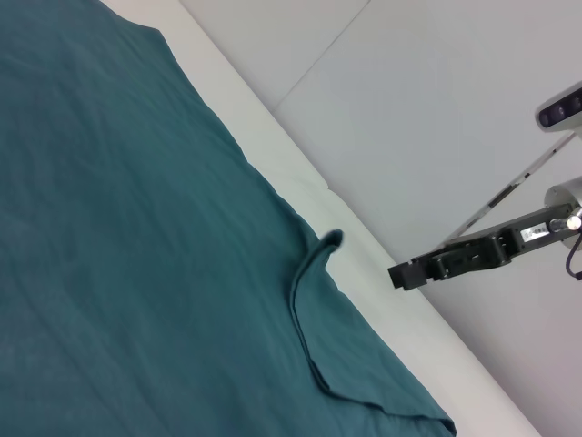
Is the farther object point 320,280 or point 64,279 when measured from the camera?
point 320,280

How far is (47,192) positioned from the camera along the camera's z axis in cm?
34.1

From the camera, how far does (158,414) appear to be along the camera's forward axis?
276 millimetres

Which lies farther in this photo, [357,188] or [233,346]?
[357,188]

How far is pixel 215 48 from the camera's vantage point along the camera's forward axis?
3.331 feet

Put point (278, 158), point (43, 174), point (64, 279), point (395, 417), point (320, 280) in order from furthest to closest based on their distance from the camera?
point (278, 158)
point (320, 280)
point (395, 417)
point (43, 174)
point (64, 279)

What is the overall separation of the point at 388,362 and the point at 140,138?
30.4 cm

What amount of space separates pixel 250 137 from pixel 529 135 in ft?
1.279

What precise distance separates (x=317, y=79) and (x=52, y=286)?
0.731 metres

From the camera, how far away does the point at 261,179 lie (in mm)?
639

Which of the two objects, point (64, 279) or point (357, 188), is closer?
point (64, 279)

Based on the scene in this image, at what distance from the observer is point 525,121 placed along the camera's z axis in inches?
30.83

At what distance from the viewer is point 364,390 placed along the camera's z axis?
0.451 meters

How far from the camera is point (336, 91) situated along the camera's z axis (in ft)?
3.031

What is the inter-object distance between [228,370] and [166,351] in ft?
0.153

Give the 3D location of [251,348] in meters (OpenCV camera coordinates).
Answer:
(-0.023, 0.086, 0.379)

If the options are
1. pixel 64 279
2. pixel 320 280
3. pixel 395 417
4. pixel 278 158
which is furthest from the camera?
pixel 278 158

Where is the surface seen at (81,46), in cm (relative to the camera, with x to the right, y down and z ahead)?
(-20.0, -17.2, 55.0)

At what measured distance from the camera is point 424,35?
2.785 ft

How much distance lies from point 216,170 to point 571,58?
0.517 meters

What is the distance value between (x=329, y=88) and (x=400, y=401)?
0.589 metres

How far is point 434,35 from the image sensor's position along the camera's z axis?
84.1 cm

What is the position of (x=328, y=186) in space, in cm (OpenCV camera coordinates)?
(7.3, -6.0, 92.2)
